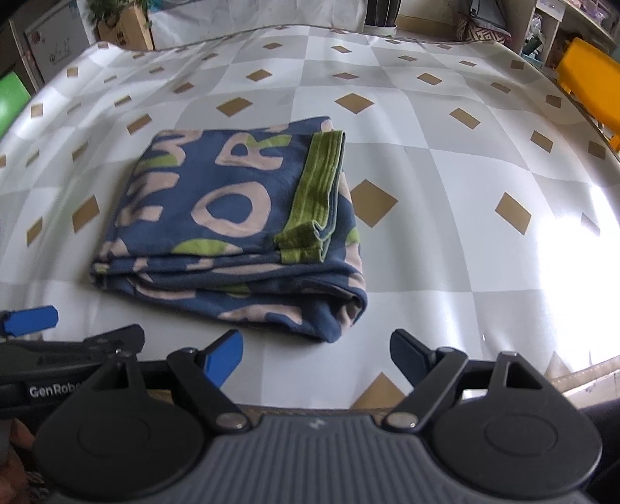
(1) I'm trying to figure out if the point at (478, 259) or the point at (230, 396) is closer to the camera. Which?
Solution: the point at (230, 396)
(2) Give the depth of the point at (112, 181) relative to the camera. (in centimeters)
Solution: approx. 30.0 centimeters
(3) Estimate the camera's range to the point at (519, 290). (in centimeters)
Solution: approx. 22.4 centimeters
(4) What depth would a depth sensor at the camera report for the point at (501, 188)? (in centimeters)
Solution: approx. 28.8 centimeters
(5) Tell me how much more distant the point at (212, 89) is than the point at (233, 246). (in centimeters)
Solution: approx. 24.2 centimeters
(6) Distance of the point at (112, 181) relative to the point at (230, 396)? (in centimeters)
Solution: approx. 31.5 centimeters
